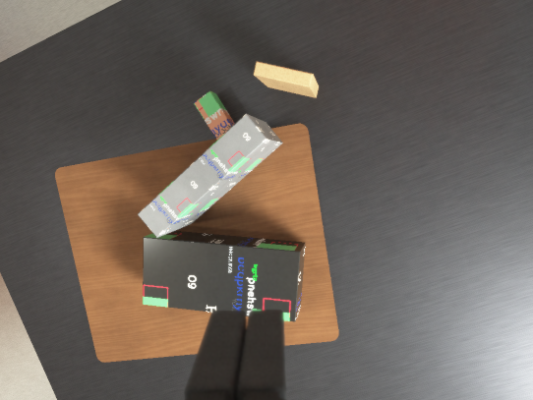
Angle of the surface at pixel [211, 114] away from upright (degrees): 90 degrees
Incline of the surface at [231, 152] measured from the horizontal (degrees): 0 degrees
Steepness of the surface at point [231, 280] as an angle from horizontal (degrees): 0 degrees
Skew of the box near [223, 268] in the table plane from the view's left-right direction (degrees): 3 degrees
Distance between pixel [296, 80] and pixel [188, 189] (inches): 5.3 inches
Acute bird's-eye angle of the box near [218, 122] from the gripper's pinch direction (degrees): 58 degrees
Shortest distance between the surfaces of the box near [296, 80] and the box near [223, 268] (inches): 5.9 inches
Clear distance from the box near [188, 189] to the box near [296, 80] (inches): 1.4 inches
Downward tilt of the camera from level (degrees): 78 degrees
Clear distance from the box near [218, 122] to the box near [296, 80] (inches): 1.9 inches
